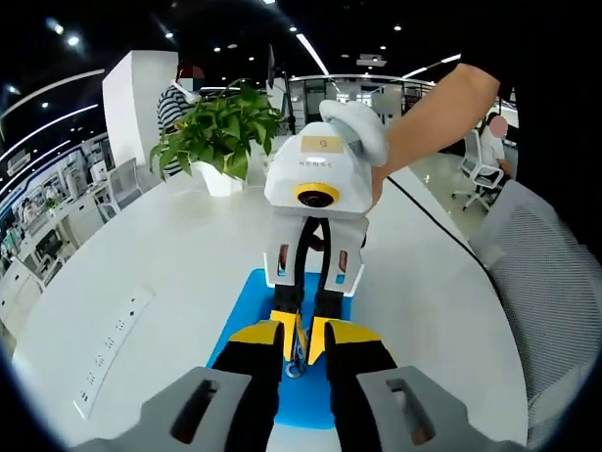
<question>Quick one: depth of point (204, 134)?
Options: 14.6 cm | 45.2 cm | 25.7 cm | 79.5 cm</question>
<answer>45.2 cm</answer>
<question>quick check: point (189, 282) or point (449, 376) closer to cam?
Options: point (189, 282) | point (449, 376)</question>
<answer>point (449, 376)</answer>
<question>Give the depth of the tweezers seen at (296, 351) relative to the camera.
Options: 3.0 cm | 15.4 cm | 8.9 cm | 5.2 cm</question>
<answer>15.4 cm</answer>
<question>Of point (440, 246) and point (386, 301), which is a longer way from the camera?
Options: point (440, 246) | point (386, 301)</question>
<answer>point (440, 246)</answer>
